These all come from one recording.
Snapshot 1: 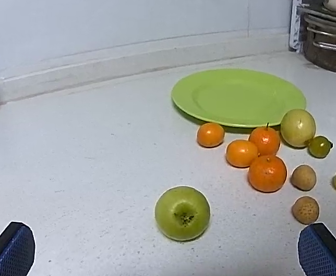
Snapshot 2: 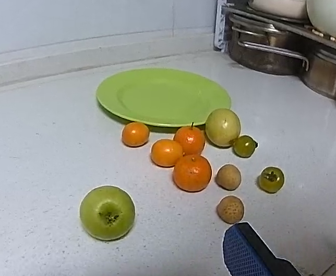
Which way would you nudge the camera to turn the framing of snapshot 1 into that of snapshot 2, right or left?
Right
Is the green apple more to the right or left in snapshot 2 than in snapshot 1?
Left
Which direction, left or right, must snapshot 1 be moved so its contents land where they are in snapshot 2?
Left
